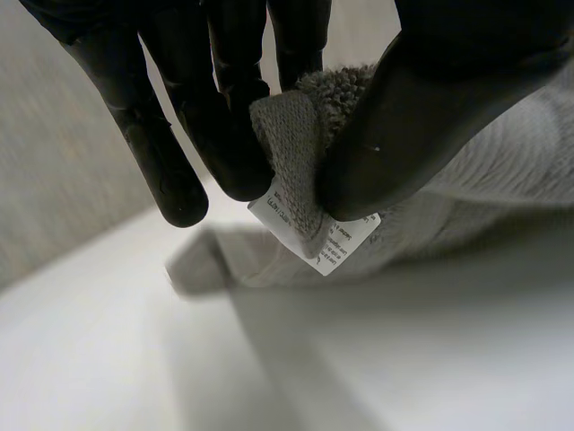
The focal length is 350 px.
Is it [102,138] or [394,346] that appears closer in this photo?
[394,346]

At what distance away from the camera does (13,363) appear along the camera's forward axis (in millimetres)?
356

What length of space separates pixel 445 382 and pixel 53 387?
310 mm

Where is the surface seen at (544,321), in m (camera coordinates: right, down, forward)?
(0.145, 0.059, 0.197)

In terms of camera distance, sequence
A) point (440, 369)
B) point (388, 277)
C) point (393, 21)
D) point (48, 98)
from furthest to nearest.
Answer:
point (393, 21)
point (48, 98)
point (388, 277)
point (440, 369)

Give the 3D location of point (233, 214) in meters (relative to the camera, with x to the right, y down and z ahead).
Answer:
(-0.073, -0.006, 0.475)

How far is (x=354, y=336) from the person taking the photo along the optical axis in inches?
9.27

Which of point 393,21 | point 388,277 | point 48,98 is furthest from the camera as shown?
point 393,21

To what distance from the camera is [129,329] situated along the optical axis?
1.072 feet

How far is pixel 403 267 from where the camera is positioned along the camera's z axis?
272 millimetres

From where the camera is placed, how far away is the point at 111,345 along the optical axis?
31.7 centimetres

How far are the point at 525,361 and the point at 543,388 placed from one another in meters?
0.015

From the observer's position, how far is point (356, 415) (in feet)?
0.626

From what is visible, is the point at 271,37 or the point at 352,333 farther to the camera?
the point at 271,37

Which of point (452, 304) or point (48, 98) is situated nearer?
point (452, 304)

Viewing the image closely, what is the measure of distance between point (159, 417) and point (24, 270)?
1.587 ft

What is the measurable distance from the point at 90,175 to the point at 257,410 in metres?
0.513

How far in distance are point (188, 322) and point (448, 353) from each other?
0.682ft

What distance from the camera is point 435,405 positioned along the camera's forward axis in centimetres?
18.1

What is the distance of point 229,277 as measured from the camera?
1.129 feet

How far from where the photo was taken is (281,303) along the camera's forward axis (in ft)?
0.940

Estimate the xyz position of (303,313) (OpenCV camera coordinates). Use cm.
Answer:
(1.2, 7.3, 26.9)

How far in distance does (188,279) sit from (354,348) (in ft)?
0.665
